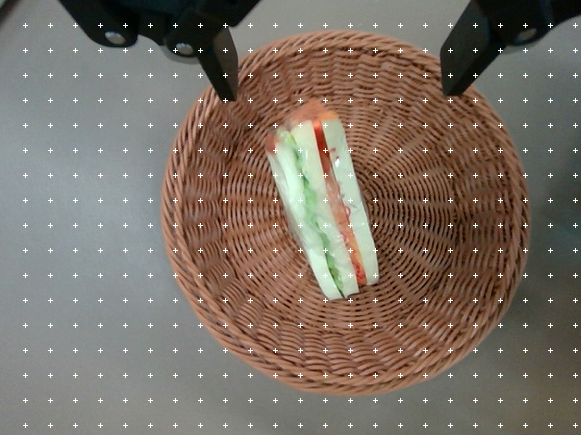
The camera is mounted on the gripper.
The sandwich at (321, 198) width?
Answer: roughly 0.052 m
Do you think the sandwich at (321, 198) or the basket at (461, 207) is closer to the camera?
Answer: the sandwich
